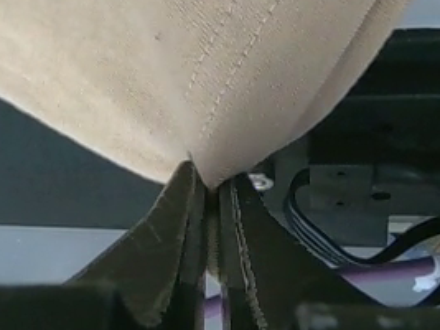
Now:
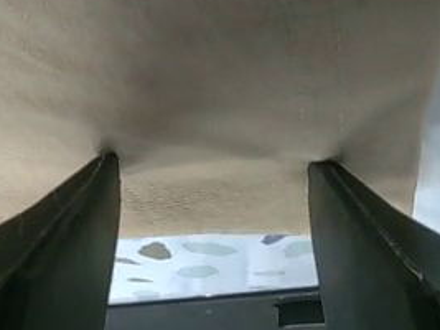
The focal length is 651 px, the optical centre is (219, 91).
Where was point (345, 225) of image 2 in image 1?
on the gripper
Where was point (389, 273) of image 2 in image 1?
on the gripper
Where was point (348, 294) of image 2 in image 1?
on the gripper
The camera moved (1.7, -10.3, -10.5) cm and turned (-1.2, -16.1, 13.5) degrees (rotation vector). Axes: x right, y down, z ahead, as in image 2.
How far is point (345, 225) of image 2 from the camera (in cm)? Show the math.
Same point in image 1: it moves with the camera, so can't triangulate
Estimated depth: about 10.7 cm
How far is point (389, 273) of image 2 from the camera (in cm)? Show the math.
Same point in image 1: it moves with the camera, so can't triangulate
Estimated depth: about 8.1 cm
